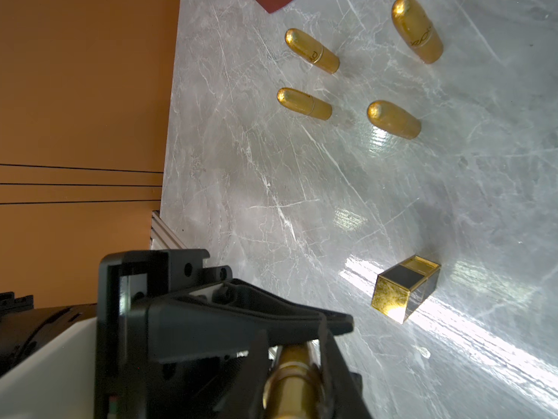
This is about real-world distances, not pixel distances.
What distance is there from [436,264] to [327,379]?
0.581 feet

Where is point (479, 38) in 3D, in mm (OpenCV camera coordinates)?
(154, -122, 180)

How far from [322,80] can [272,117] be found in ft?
0.295

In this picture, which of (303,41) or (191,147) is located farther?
(191,147)

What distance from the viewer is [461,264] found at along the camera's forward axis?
0.643ft

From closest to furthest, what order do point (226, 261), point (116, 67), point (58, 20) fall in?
point (226, 261), point (58, 20), point (116, 67)

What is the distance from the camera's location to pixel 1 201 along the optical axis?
1.729ft

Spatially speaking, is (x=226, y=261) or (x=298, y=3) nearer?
(x=298, y=3)

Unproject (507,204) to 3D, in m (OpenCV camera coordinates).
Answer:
(0.166, -0.003, 0.173)

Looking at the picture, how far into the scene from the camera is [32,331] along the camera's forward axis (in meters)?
0.132

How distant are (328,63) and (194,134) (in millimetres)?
350

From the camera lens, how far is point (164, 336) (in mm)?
104

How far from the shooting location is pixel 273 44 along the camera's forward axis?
347 mm

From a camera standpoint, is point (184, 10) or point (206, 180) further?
point (184, 10)

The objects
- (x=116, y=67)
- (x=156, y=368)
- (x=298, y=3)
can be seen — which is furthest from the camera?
(x=116, y=67)

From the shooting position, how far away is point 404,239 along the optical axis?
22.8 cm

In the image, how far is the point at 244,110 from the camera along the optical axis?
40.0cm

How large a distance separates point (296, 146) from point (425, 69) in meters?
0.159

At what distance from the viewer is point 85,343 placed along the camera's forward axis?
10.3 centimetres

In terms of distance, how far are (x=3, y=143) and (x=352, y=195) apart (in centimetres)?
64.7

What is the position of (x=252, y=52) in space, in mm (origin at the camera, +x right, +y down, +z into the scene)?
(-40, -224, 382)

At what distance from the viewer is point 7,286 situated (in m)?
0.572

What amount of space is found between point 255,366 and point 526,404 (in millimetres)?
221
